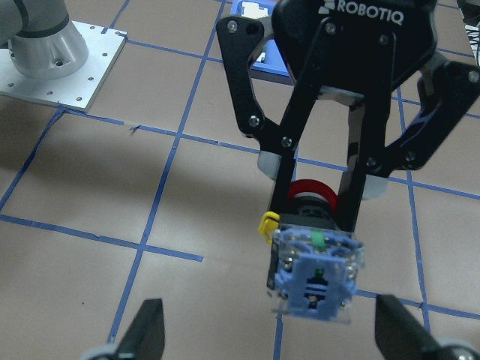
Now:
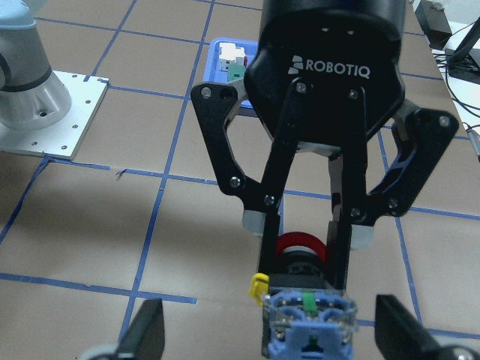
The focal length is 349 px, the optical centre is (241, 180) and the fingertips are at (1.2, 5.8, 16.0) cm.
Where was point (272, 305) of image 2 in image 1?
[282, 238]
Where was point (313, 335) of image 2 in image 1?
[319, 269]
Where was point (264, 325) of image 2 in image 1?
[272, 257]
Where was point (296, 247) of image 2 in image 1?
[308, 193]
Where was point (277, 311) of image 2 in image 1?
[286, 244]
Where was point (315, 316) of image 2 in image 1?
[323, 251]
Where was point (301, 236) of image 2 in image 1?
[314, 184]
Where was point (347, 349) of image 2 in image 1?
[351, 285]
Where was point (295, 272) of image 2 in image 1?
[305, 214]
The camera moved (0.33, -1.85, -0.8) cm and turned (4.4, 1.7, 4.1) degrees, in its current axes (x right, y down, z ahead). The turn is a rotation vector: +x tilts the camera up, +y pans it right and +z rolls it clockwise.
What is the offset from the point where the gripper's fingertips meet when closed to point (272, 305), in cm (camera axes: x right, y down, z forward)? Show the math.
Match in image 1: (282, 238)
Lens distortion: small
Without the rotation = (282, 238) rotated by (-4.4, -1.7, -4.1) degrees = (277, 263)
Parallax in y = 263 − 305 = -42 px
Pixels from centre = 263 − 180 = 83 px
Depth = (focal length × move down − pixels from centre × move ahead) / parallax = (349 × (-1.85) − 83 × (-0.8)) / (-42) = (-645.65 − (-66.4)) / (-42) = -579.25 / (-42) = 13.8 cm
Right of the camera = (x − centre x) × depth / focal length = (272 − 241) × 13.8 / 349 = 1.2 cm
Down from the camera = (y − centre y) × depth / focal length = (305 − 180) × 13.8 / 349 = 4.9 cm
From the fingertips = (right, down, depth) − fingertips = (1.2, 4.9, 13.8) − (1.2, 5.8, 16.0) = (0.0, -0.9, -2.2) cm
Would the fingertips close on that exact spot? maybe
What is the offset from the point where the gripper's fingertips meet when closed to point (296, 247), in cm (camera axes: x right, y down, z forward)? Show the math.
Match in image 1: (308, 193)
Lens distortion: small
Without the rotation = (308, 193) rotated by (-4.4, -1.7, -4.1) degrees = (299, 215)
Parallax in y = 215 − 247 = -32 px
Pixels from centre = 215 − 180 = 35 px
Depth = (focal length × move down − pixels from centre × move ahead) / parallax = (349 × (-1.85) − 35 × (-0.8)) / (-32) = (-645.65 − (-28)) / (-32) = -617.65 / (-32) = 19.3 cm
Right of the camera = (x − centre x) × depth / focal length = (296 − 241) × 19.3 / 349 = 3.0 cm
Down from the camera = (y − centre y) × depth / focal length = (247 − 180) × 19.3 / 349 = 3.7 cm
From the fingertips = (right, down, depth) − fingertips = (3.0, 3.7, 19.3) − (1.2, 5.8, 16.0) = (1.8, -2.1, 3.3) cm
Would the fingertips close on that exact spot? no
